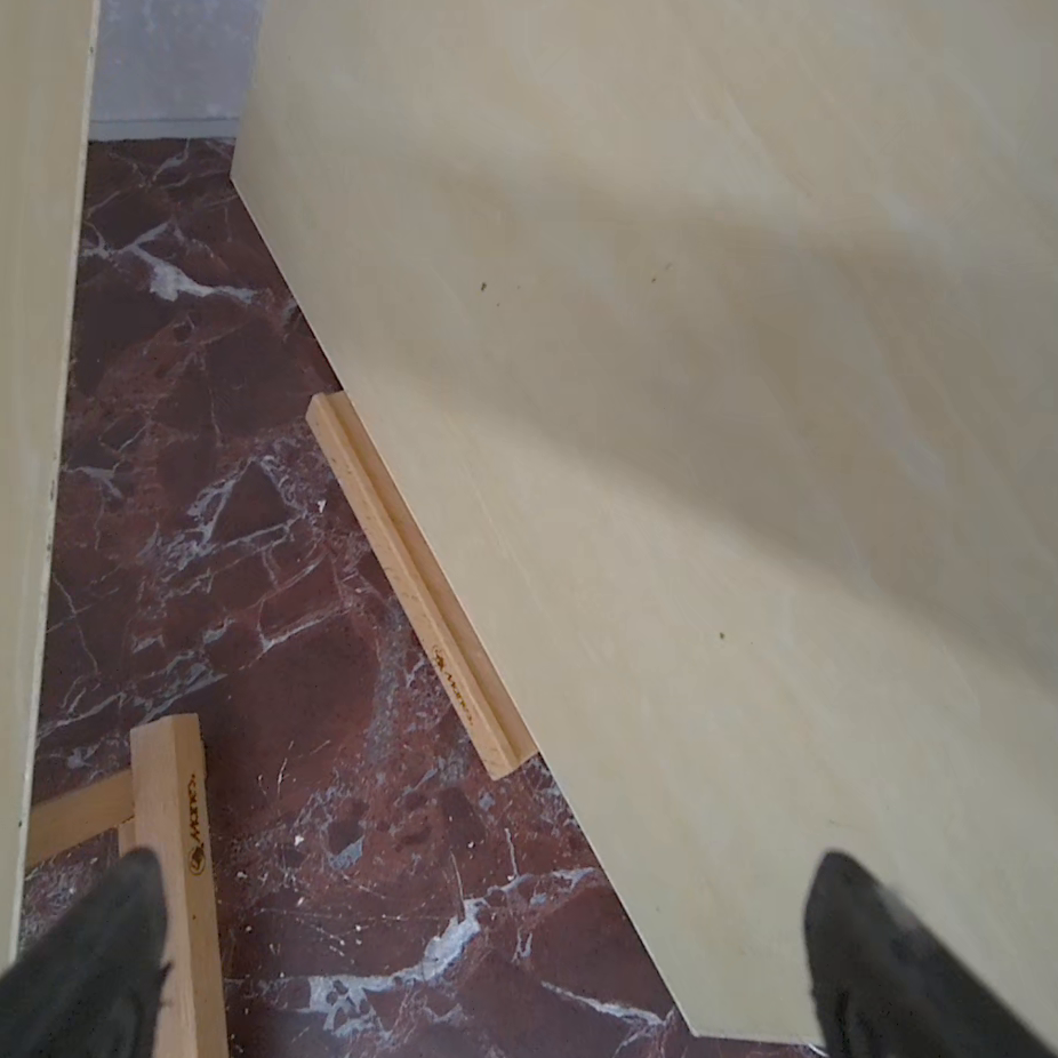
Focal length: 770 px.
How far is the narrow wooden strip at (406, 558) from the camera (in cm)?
34.8
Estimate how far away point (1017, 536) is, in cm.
17.2
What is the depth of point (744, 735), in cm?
25.1
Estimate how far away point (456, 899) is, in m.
0.374
